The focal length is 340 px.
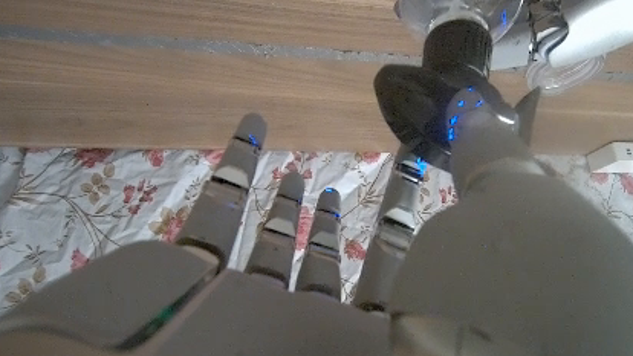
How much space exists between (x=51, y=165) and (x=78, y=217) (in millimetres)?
96

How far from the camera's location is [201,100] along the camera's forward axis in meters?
0.514

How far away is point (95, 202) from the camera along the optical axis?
2.015ft

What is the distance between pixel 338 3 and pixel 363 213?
0.365m

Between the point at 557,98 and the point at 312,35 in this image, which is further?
the point at 557,98

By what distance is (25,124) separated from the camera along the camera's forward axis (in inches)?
21.82

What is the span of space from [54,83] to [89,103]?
0.139ft

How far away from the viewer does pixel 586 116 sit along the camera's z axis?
601mm

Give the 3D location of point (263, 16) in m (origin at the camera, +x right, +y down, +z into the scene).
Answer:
(-0.052, -0.155, 0.388)

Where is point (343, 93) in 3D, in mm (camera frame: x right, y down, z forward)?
(43, -112, 514)

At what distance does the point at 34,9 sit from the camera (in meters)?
0.381

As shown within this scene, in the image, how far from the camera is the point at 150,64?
1.479 feet

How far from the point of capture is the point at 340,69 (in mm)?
465

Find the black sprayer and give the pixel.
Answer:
(425,87)

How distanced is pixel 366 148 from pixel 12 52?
49.4cm

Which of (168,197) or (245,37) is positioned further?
(168,197)

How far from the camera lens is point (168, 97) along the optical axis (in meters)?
0.506

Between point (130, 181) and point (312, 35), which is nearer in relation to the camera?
point (312, 35)
